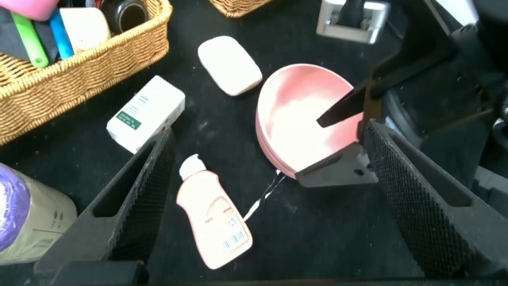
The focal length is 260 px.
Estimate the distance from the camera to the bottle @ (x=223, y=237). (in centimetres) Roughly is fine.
25 cm
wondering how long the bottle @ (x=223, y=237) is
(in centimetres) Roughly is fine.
11 cm
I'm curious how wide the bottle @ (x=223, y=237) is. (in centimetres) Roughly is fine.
4 cm
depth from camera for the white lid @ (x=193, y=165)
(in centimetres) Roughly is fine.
28 cm
